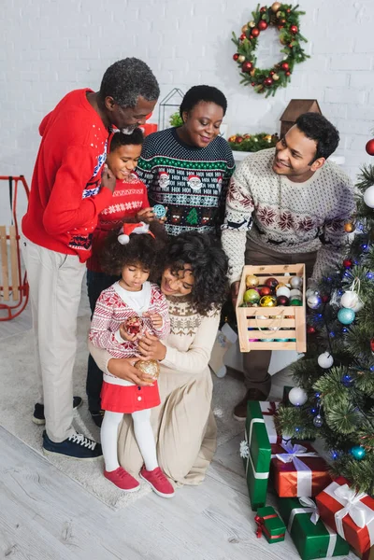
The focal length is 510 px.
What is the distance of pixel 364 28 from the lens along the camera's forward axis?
9.11 feet

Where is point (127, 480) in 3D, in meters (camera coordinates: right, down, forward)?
(-0.21, 0.70, 1.77)

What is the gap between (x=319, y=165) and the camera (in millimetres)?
1762

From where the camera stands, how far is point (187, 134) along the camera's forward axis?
74.0 inches

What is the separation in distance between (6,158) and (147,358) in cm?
372

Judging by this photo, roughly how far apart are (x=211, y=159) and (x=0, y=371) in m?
1.52

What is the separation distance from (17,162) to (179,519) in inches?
150

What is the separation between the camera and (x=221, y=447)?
80.8 inches

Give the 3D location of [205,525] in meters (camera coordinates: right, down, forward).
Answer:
(0.06, 0.80, 1.65)

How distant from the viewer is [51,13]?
4.07 metres

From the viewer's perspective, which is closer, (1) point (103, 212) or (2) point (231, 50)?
(1) point (103, 212)

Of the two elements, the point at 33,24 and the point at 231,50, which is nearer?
the point at 231,50

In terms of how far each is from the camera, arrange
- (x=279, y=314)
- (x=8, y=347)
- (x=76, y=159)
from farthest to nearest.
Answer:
1. (x=8, y=347)
2. (x=279, y=314)
3. (x=76, y=159)

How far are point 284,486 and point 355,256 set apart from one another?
2.59 feet

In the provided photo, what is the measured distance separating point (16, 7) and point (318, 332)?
398cm

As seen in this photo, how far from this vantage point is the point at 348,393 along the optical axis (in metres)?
1.58

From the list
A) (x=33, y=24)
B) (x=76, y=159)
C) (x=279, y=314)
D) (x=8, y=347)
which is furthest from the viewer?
(x=33, y=24)

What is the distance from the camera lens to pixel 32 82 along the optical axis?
432 cm

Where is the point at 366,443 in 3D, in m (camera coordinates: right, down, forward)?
(0.54, 0.49, 1.53)

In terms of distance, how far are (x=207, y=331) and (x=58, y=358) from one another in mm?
529

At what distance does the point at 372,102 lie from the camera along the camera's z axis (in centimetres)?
282

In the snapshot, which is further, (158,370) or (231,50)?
(231,50)

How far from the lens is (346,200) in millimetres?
1851
